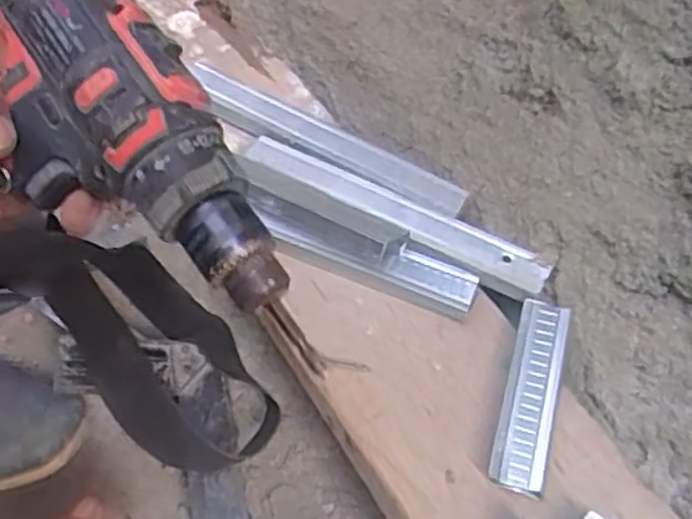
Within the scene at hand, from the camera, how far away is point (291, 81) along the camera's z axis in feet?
1.830

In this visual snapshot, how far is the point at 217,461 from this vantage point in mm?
474

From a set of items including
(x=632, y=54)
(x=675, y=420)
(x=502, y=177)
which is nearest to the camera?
(x=632, y=54)

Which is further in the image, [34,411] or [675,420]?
[34,411]

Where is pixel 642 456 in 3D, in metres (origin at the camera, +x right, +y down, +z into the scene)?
(0.174, 0.115, 0.437)

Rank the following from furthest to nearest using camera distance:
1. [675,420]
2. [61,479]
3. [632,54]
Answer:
[61,479], [675,420], [632,54]

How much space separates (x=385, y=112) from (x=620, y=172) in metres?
0.212

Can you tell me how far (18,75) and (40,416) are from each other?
25.1 centimetres

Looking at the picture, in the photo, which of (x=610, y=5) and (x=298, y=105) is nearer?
(x=610, y=5)

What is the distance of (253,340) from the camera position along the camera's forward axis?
22.74 inches

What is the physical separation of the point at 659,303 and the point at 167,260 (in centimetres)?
36.7

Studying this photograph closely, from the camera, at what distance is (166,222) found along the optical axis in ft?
0.972

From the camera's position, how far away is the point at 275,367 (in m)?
0.575

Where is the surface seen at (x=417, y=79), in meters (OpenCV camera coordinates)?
(0.051, -0.129, 0.526)

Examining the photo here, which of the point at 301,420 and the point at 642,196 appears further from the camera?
the point at 301,420

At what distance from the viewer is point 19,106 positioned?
317 mm

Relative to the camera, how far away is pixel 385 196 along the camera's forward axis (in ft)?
1.580

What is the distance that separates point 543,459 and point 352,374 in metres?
0.113

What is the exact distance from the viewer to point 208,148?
0.980 ft

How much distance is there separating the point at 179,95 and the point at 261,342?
0.309 m

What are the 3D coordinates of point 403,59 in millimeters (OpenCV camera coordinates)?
(42, -145, 533)

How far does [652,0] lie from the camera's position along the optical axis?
0.366 metres

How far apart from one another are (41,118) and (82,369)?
23.5 centimetres
